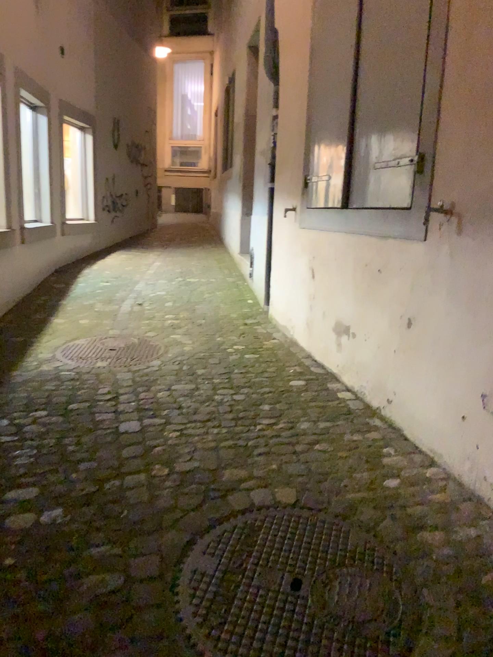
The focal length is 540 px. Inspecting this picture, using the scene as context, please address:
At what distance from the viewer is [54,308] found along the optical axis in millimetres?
4477

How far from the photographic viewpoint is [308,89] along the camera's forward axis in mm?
3510

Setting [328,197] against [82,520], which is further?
[328,197]

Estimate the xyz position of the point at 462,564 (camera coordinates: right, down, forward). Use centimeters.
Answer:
(69, 77, 173)

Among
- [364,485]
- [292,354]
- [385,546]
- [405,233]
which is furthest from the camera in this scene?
[292,354]

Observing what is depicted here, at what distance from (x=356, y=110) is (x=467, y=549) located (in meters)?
2.16

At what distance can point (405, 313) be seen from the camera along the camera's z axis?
2.49 m

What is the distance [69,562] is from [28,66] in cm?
432

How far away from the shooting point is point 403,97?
96.3 inches

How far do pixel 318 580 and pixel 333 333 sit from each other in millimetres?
1781

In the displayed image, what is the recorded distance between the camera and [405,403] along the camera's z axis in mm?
2535

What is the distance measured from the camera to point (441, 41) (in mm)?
2168

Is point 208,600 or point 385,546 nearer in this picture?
point 208,600

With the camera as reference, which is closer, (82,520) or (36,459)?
(82,520)

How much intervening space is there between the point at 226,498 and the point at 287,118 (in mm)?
2873

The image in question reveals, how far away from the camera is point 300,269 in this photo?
379 centimetres

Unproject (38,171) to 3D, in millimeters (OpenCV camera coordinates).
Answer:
(-1850, -1335, 4863)

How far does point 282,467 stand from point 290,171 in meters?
2.39

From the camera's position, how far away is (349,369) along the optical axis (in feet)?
10.1

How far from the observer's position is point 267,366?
3361mm

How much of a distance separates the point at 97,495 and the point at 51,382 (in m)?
1.17

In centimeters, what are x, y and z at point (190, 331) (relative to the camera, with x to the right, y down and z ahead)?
(-41, 7, 403)

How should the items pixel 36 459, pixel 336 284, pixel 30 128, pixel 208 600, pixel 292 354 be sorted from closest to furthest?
pixel 208 600 → pixel 36 459 → pixel 336 284 → pixel 292 354 → pixel 30 128
